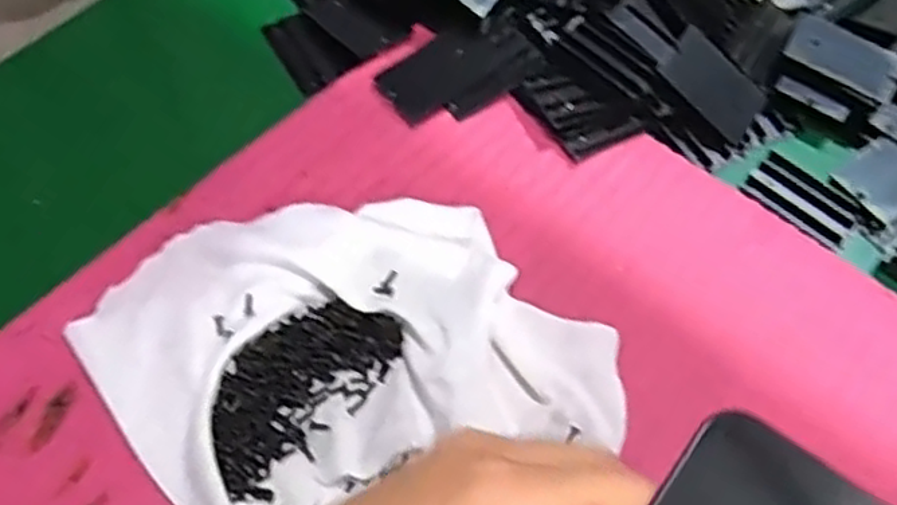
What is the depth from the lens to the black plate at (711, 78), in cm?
42.4
